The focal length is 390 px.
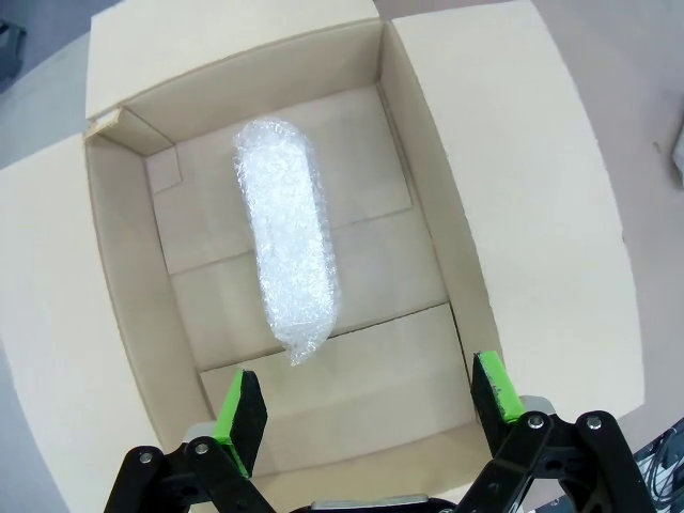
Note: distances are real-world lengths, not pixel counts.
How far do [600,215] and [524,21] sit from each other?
15.6cm

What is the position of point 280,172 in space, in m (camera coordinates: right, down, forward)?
(-0.042, -0.061, 0.262)

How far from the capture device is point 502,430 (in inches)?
3.84

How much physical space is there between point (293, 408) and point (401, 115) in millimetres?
278

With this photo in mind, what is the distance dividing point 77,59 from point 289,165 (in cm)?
170.1

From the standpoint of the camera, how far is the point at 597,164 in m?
0.231

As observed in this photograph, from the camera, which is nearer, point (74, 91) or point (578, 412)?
point (578, 412)

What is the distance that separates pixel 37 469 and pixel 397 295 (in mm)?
555

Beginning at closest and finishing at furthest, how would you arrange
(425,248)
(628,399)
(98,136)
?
(628,399) < (98,136) < (425,248)

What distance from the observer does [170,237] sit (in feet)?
1.134

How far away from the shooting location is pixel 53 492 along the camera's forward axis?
372 mm

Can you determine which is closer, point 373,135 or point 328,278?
point 328,278

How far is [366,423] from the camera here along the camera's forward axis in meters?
0.340

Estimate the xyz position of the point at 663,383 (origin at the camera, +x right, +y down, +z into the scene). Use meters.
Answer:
(0.399, 0.152, 0.341)

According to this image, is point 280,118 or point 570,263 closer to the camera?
point 570,263

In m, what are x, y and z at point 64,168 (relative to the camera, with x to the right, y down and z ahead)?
(-0.214, -0.072, 0.240)

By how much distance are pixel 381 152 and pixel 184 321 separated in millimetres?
242

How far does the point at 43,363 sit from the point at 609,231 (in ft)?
1.453

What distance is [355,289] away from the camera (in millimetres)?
341

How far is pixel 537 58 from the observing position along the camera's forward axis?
0.759 ft

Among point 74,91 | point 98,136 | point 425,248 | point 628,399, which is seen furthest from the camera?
point 74,91

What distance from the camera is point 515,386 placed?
0.237m

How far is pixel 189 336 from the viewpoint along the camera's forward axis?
34.5 cm
